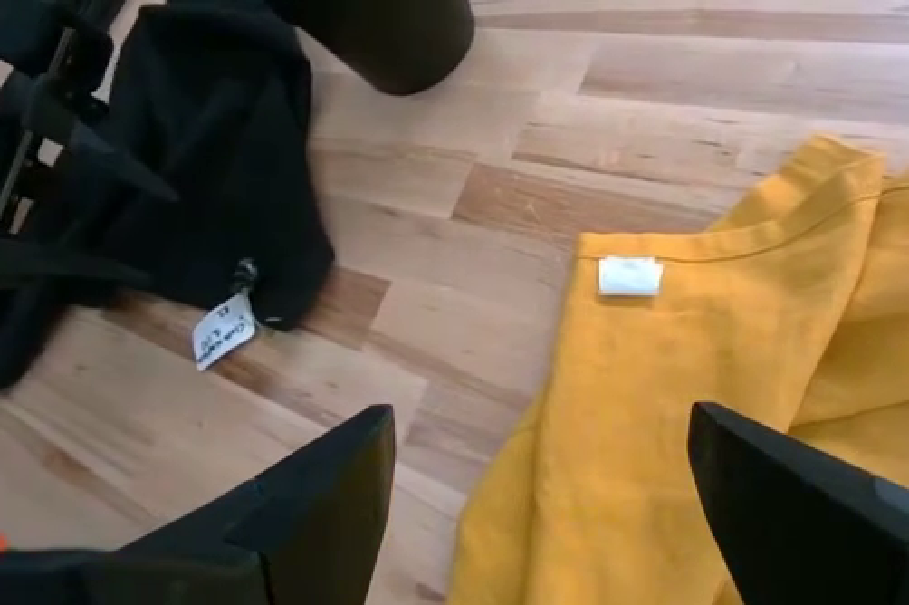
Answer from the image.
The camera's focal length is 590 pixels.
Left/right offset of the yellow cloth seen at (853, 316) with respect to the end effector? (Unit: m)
0.124 metres to the right, approximately.
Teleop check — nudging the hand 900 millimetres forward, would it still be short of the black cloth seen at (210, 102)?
Nope.
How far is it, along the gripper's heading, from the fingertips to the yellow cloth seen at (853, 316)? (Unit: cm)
Approx. 10.9 centimetres.
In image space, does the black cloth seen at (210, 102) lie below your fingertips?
Nope.
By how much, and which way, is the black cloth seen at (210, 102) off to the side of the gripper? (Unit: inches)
Just about 8.3 inches to the left.
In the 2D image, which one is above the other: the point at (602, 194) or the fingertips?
The point at (602, 194) appears above the fingertips in the 2D image.
